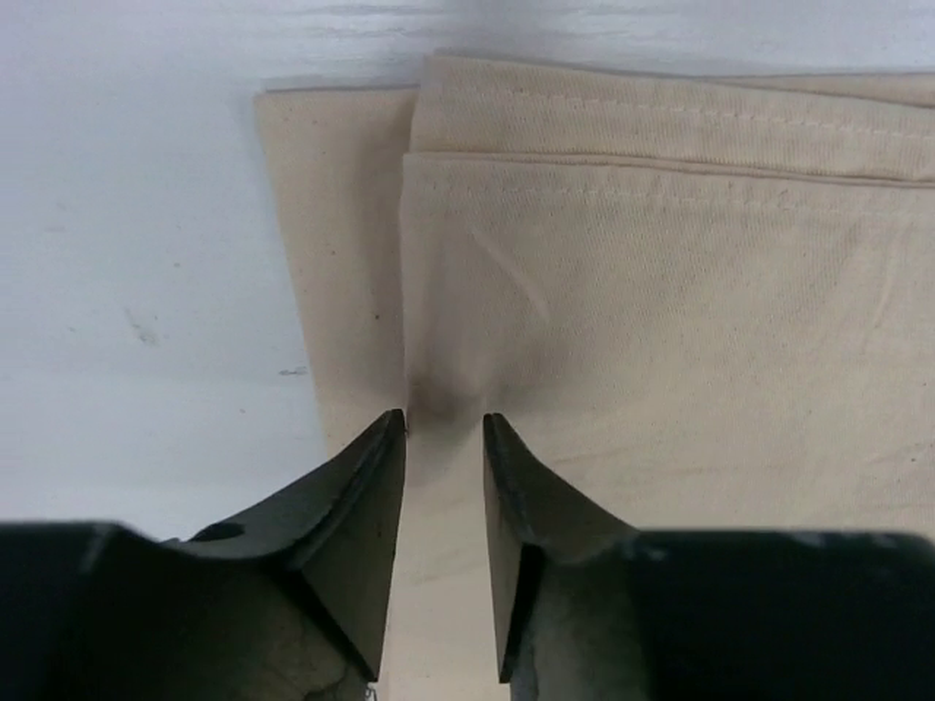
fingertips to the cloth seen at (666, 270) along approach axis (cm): 2.4
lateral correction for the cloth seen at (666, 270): right
